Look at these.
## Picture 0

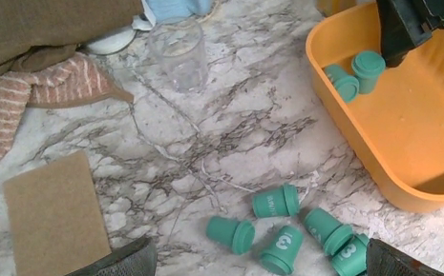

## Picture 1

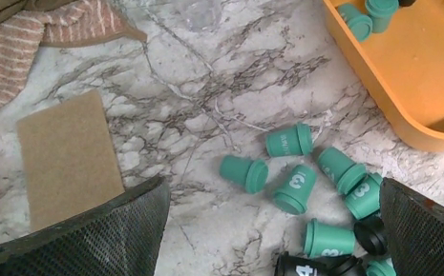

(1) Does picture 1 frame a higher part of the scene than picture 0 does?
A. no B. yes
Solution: A
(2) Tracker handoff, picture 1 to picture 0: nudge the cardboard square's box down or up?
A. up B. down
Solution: B
